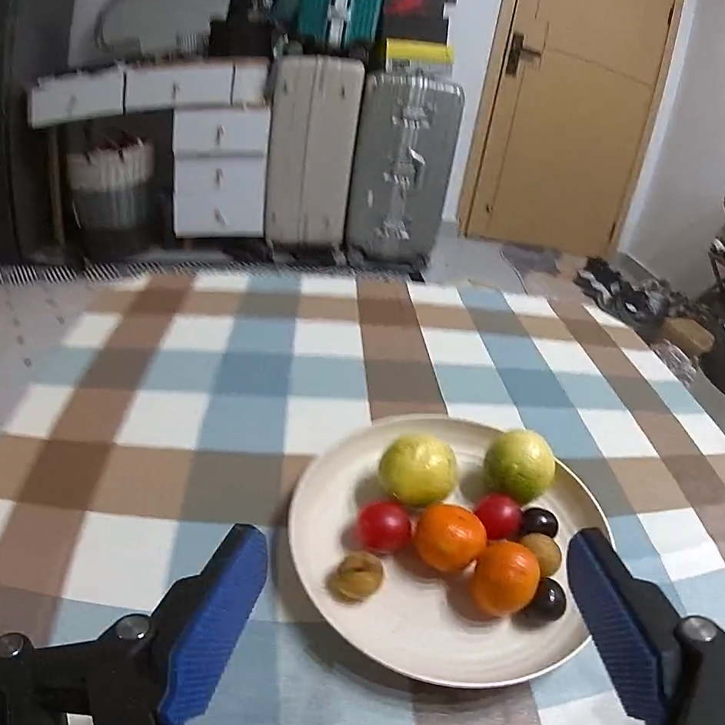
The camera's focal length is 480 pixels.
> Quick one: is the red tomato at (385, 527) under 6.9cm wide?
yes
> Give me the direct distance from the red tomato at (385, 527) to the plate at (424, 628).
6.0cm
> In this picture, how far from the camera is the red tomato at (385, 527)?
25.7cm
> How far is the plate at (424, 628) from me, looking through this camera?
23.6cm
